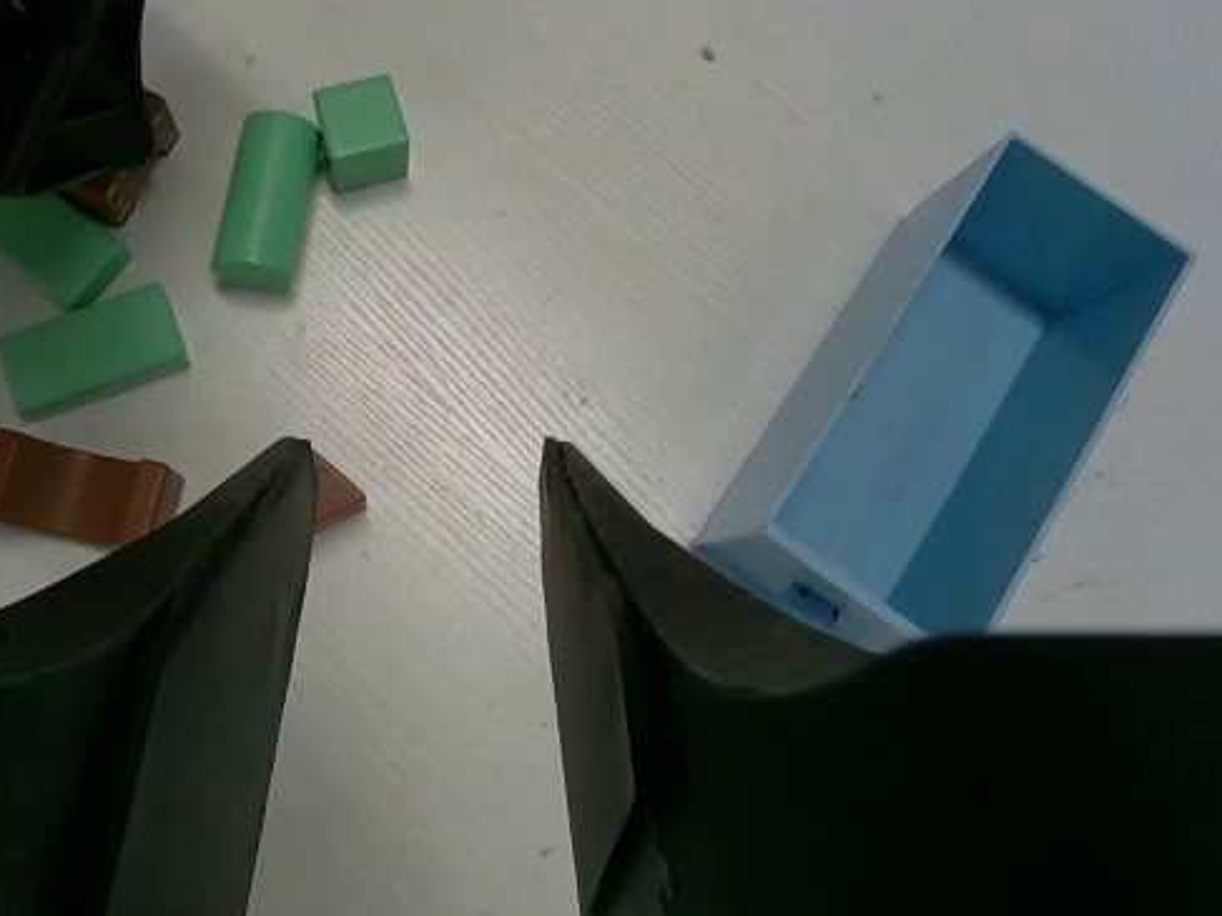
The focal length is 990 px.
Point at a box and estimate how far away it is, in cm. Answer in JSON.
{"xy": [969, 392], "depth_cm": 38.1}
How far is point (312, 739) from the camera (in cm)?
33.2
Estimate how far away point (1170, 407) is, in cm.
38.7
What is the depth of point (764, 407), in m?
0.374
